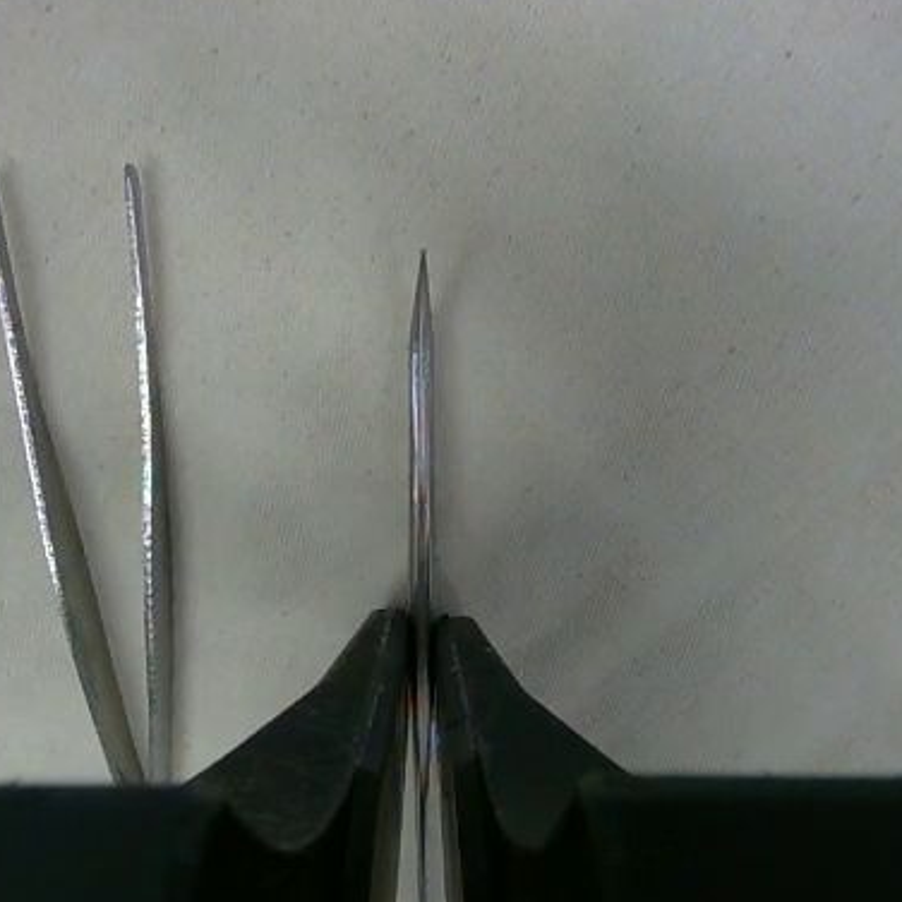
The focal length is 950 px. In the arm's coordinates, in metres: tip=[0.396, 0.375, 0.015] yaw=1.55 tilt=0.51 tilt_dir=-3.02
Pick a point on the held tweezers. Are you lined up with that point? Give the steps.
Held tweezers: pixel (421, 456)
Spot straight below the gripper: (405, 619)
Gap right in the image ≈ 0.003 m
Gap up in the image ≈ 0.029 m
Image right, in the arm's axes = (cos(yaw), sin(yaw)) = (cos(1.55), sin(1.55)) = (0.021, 1.000)
Image up, in the arm's axes = (-sin(yaw), cos(yaw)) = (-1.000, 0.021)
Move = gap right × image right + gap up × image up = 0.003 × (0.021, 1.000) + 0.029 × (-1.000, 0.021) = (-0.029, 0.004) m
Goal = tip + move = (0.396, 0.375) + (-0.029, 0.004) = (0.367, 0.379) m
Distance to move = √((-0.029)² + 0.004²) = 0.029 m
Lined up (within 0.02 m)? 0.029 ≥ 0.02, so no
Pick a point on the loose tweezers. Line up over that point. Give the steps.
Loose tweezers: pixel (152, 504)
Spot straight below the gripper: (405, 619)
Gap right in the image ≈ -0.036 m
Gap up in the image ≈ 0.020 m
Image right, in the arm's axes = (cos(yaw), sin(yaw)) = (cos(1.55), sin(1.55)) = (0.021, 1.000)
Image up, in the arm's axes = (-sin(yaw), cos(yaw)) = (-1.000, 0.021)
Move = gap right × image right + gap up × image up = -0.036 × (0.021, 1.000) + 0.020 × (-1.000, 0.021) = (-0.021, -0.036) m
Goal = tip + move = (0.396, 0.375) + (-0.021, -0.036) = (0.375, 0.339) m
Distance to move = √((-0.021)² + (-0.036)²) = 0.042 m
Lined up before moving (within 0.02 m)? 0.042 ≥ 0.02, so no
